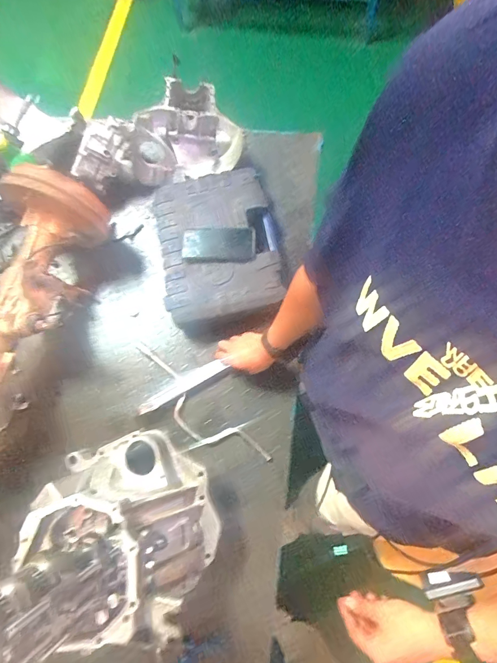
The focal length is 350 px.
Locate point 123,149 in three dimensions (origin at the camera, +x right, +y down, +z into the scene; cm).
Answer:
(-29.4, -42.7, 82.8)

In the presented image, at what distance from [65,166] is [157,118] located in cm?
30.2

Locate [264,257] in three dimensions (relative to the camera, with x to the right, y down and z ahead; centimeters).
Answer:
(3.6, -16.3, 78.1)

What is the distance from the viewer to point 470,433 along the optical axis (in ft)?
0.829

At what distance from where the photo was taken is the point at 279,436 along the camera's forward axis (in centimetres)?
76.3

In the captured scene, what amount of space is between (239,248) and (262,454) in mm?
453

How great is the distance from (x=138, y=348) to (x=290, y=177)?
55.7 centimetres

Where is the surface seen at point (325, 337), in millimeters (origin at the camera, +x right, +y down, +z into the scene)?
(97, 8, 449)

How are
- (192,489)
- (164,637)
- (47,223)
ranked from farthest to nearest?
(47,223)
(192,489)
(164,637)

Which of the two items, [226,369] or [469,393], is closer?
[469,393]

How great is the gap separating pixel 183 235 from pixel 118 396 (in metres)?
0.393

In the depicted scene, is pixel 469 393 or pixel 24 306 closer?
pixel 469 393

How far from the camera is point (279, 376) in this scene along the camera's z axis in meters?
0.792

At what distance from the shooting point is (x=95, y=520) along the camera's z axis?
580 mm

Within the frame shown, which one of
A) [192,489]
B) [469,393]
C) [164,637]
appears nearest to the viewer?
[469,393]

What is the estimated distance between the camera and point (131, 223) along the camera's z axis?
2.957ft

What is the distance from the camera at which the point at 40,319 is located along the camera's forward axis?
2.233 ft

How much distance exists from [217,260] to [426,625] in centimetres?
69.1

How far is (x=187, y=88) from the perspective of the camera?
878 mm

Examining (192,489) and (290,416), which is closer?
(192,489)

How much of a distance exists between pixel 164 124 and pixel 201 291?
0.397m

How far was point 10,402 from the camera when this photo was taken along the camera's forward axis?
2.604 feet

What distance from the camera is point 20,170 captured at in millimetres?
677
